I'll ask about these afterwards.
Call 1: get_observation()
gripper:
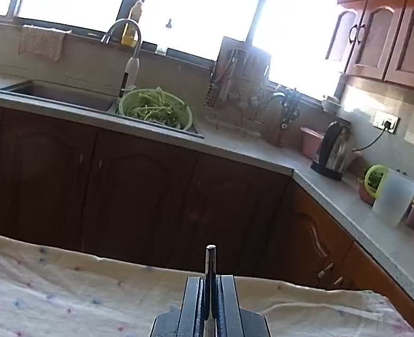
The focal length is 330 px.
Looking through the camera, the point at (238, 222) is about 1.3 metres away.
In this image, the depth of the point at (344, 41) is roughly 1.5 metres.
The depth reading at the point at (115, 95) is 1.5 metres.
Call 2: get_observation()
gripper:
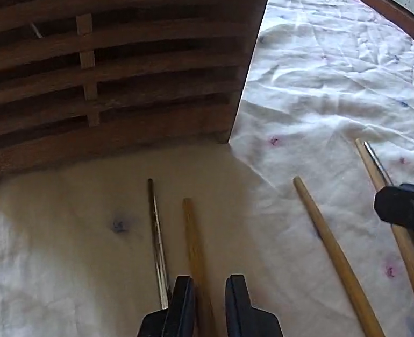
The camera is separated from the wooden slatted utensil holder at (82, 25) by 0.1 metres.
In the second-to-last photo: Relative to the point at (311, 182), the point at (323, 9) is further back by 0.6 metres.
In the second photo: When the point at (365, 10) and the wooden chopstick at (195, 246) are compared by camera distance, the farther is the point at (365, 10).
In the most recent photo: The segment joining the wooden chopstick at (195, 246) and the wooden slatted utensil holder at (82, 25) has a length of 0.1 metres.
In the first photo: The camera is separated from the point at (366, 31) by 1.4 metres.
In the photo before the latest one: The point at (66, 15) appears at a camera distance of 1.6 metres.
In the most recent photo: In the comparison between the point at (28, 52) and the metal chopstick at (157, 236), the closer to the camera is the point at (28, 52).
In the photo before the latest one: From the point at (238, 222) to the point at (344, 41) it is 1.1 metres.
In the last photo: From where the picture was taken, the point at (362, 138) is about 0.2 metres away.
